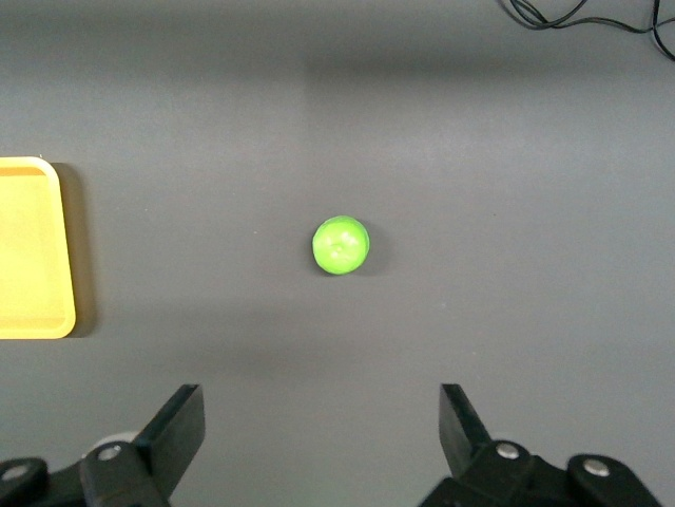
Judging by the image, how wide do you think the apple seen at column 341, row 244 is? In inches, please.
About 3.0 inches across.

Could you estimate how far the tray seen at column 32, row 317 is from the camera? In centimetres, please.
Its depth is about 62.9 centimetres.

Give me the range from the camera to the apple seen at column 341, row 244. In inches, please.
The apple seen at column 341, row 244 sits about 20.3 inches away.

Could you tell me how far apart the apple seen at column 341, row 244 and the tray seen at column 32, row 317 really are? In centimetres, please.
~50.6 centimetres

